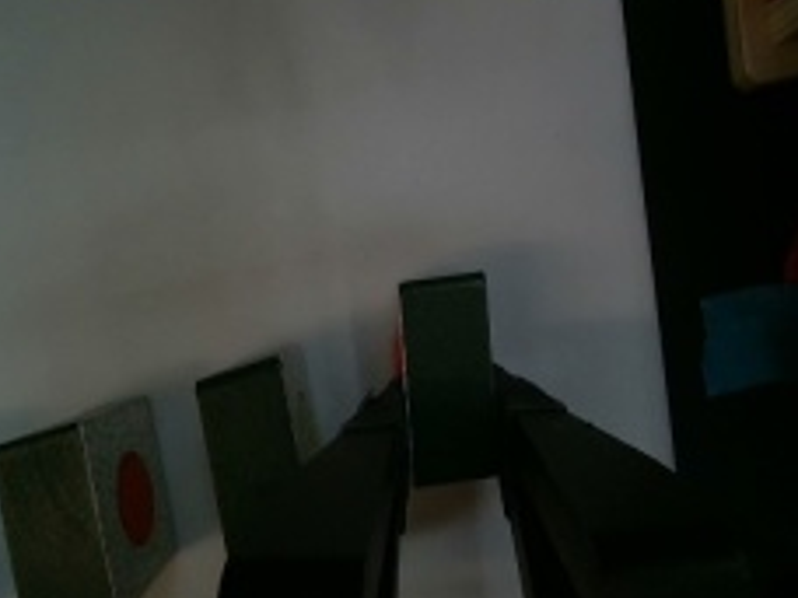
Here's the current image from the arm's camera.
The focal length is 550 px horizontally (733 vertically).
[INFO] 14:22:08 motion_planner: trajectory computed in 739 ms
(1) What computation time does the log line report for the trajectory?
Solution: 739 ms
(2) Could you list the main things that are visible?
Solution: Gripper fingers, dark rectangular blocks, a blue item, part of a tan object
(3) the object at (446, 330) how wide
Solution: 0.8 in
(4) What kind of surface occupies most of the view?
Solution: A plain, pale surface with a dark area beyond its right edge occupies most of the view.
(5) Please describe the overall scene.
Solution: In a dimly lit scene, a dark gripper holds a dark green rectangular block over a pale surface. Other dark blocks stand to the lower left, one of which has a red oval on its grey side. A blue item and part of a tan object are visible against the dark area on the right.
